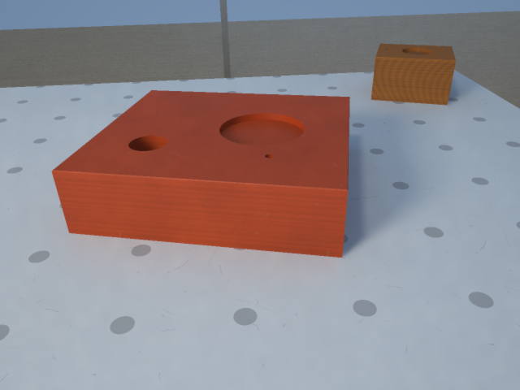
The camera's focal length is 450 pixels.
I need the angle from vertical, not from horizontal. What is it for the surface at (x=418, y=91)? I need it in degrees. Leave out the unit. 0
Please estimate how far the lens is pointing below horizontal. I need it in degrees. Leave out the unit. 30
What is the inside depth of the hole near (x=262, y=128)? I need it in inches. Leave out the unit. 0.2
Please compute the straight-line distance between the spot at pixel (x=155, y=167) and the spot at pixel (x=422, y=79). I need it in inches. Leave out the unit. 11.8
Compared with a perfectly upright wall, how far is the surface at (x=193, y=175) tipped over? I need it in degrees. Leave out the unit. 88
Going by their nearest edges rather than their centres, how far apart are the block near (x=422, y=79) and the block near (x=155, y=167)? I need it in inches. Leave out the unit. 4.8
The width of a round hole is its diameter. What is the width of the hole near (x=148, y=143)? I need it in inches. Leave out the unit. 0.9
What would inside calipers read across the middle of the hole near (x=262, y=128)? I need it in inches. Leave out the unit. 2.2
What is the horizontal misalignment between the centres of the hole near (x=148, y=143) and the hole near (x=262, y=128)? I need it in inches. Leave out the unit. 2.8
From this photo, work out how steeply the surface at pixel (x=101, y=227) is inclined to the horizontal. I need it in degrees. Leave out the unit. 90
